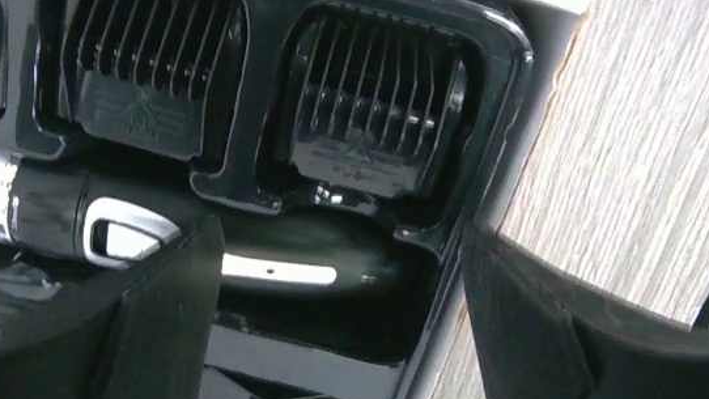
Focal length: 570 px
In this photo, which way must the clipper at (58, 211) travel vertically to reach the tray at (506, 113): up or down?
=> up
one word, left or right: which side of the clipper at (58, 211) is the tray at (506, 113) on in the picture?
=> right
